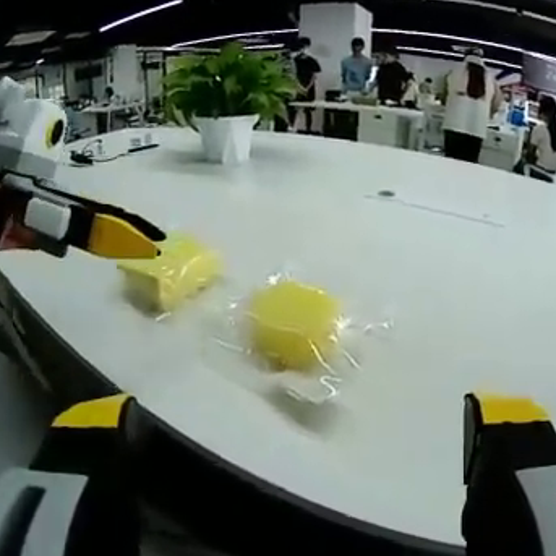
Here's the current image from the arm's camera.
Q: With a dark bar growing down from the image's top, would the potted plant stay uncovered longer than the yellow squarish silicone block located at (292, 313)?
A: no
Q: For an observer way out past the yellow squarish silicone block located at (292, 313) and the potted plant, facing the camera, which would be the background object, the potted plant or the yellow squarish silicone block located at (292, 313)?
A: the yellow squarish silicone block
